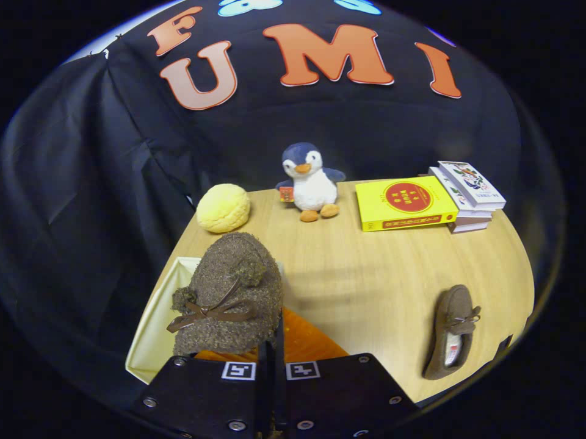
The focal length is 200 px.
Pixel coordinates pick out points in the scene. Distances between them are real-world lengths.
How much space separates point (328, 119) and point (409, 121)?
300 mm

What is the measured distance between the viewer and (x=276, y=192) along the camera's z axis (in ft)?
2.32

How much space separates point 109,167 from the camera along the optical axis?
57.6 centimetres

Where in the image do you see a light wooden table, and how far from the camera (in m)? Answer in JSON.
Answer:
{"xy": [364, 274], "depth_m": 0.403}

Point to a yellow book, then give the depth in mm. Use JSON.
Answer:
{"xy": [404, 203], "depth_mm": 474}

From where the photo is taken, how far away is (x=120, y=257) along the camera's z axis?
0.63 meters

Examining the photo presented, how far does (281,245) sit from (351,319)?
272 mm

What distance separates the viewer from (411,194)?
1.599 feet

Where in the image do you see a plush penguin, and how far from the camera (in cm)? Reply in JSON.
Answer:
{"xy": [308, 181], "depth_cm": 51.4}

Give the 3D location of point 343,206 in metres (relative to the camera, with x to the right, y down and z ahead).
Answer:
(0.151, -0.046, 0.587)

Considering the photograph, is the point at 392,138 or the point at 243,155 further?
the point at 243,155

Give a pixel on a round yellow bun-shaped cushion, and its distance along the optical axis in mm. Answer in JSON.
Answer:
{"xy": [223, 209], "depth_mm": 520}

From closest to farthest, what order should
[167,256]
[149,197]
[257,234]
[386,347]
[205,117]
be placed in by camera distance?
[386,347] → [257,234] → [205,117] → [149,197] → [167,256]

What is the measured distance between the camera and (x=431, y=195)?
0.46 m

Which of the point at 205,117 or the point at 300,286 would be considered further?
the point at 205,117

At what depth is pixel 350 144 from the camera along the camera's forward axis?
658 mm

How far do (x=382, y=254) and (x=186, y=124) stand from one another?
0.91m

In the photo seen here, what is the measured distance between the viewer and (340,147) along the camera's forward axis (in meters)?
0.67

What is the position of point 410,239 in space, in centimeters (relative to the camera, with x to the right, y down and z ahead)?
(29.9, 5.5, 44.4)

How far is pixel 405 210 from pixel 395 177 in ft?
1.10

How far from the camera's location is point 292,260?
465 millimetres
